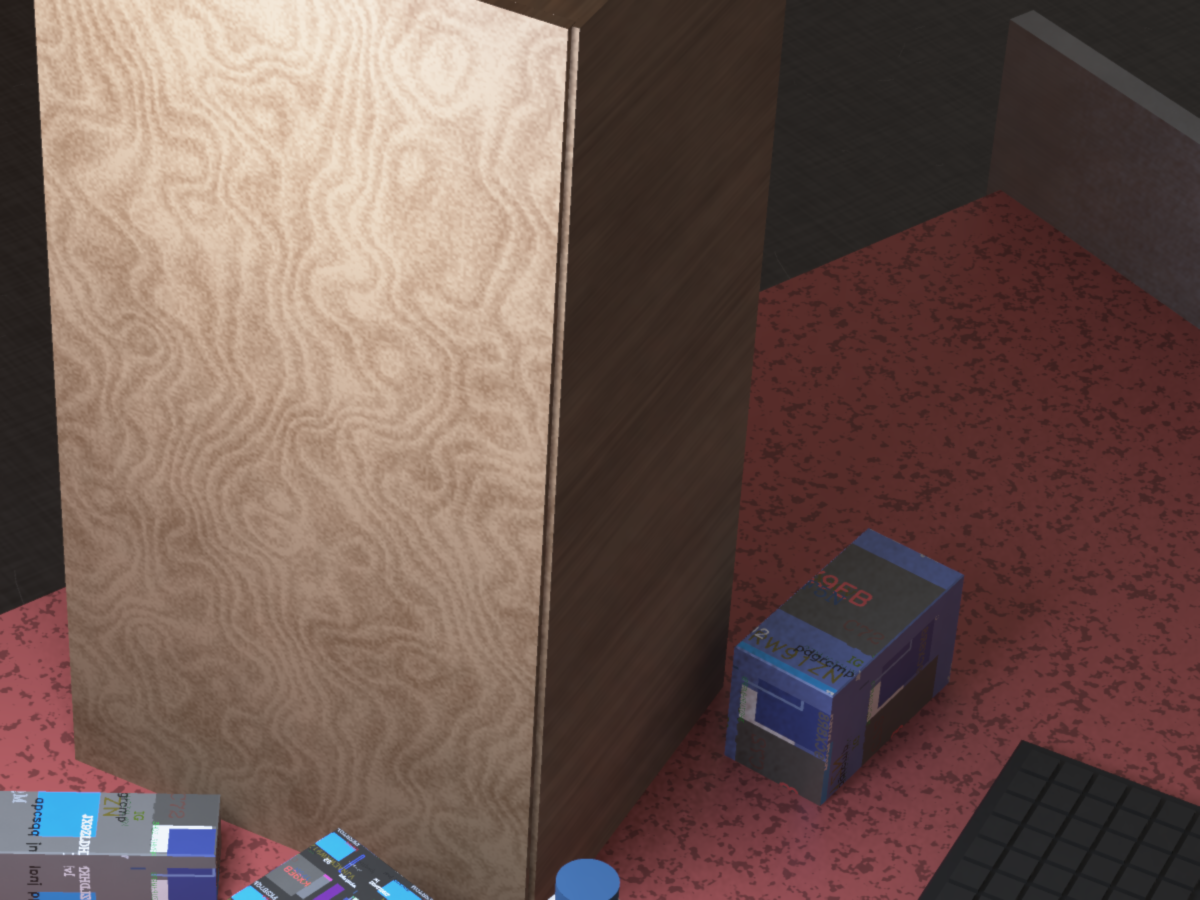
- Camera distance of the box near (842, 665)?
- about 1.93 m
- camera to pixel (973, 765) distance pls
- about 1.99 m
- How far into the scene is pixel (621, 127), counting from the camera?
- about 1.62 m
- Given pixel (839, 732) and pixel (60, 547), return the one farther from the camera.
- pixel (60, 547)
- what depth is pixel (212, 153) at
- about 1.67 m
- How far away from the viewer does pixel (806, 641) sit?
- about 1.94 m
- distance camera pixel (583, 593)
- about 1.77 m
